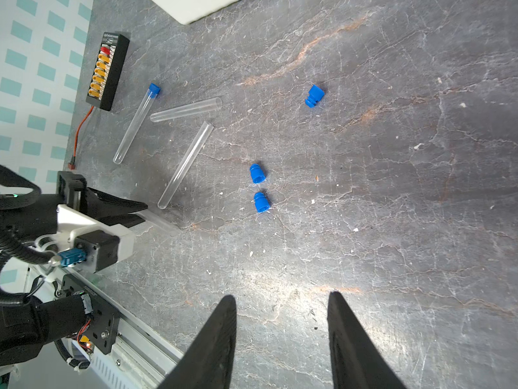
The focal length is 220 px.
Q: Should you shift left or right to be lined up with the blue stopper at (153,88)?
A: My answer: left.
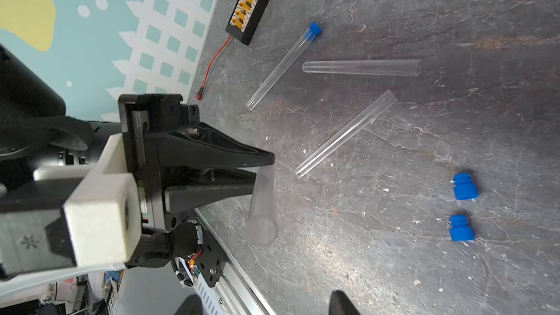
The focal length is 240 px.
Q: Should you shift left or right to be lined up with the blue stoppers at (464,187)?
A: My answer: right.
